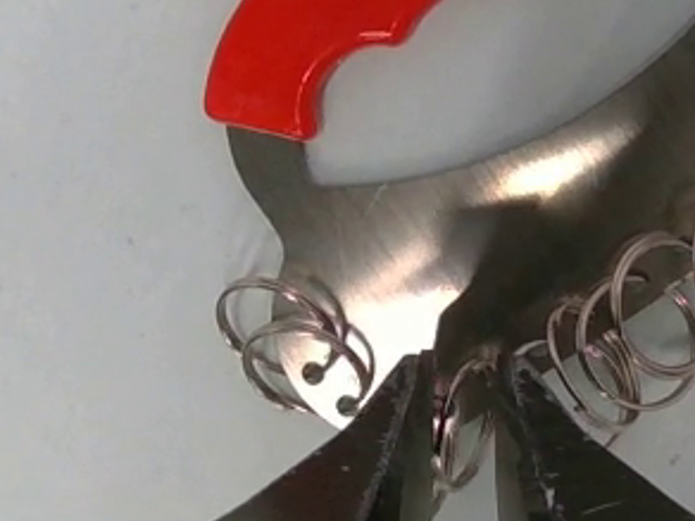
Is the point at [479, 179] farther from the camera than the point at [132, 486]? (yes/no)
no
Compute the depth of the point at [372, 108] in camera coordinates.
~16.6 centimetres
what depth is the point at [55, 448] at
~18.9 centimetres
